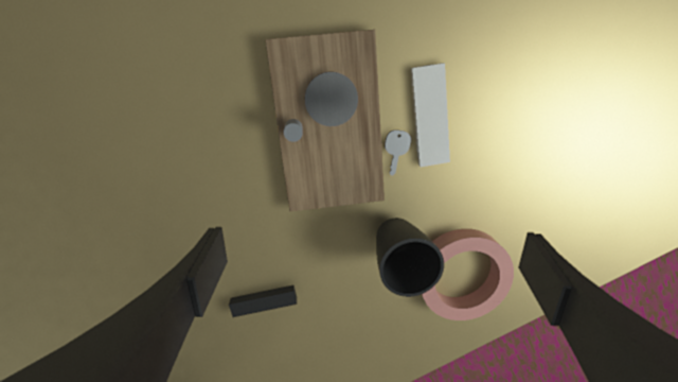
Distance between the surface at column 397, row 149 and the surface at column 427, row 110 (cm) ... 5 cm
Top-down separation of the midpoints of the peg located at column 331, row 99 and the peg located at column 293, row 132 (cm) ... 5 cm
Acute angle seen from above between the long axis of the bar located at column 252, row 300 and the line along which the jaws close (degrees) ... 10 deg
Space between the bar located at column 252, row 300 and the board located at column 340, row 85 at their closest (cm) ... 10 cm
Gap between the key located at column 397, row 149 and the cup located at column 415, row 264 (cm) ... 5 cm
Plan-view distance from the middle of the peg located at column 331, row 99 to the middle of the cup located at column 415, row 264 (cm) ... 17 cm
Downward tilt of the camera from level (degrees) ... 70 deg
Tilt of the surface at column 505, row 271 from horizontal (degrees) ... 2 deg
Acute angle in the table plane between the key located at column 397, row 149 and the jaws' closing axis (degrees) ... 82 deg
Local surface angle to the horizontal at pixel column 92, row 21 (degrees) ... 0 deg
